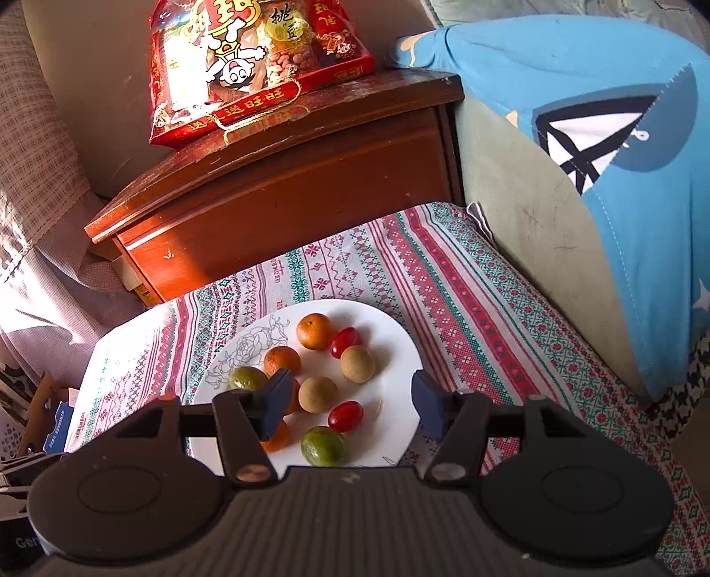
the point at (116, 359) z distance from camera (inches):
14.8
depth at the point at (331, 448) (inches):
7.6
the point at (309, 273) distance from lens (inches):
14.6
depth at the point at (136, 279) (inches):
21.0
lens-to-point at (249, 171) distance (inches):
13.1
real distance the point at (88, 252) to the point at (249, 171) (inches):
17.1
